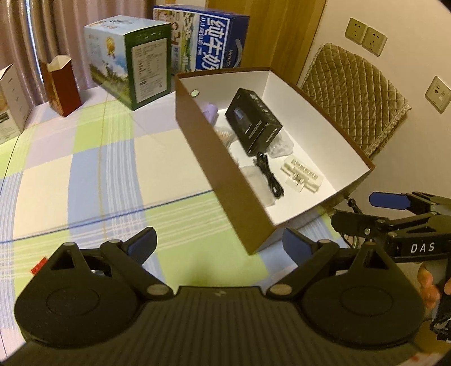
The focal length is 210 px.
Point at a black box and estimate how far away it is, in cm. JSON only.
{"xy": [254, 124], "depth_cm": 39.2}
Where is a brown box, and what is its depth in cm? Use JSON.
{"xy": [323, 145], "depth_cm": 40.1}
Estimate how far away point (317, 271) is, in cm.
6.8
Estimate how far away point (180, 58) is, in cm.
53.5
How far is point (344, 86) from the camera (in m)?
0.618
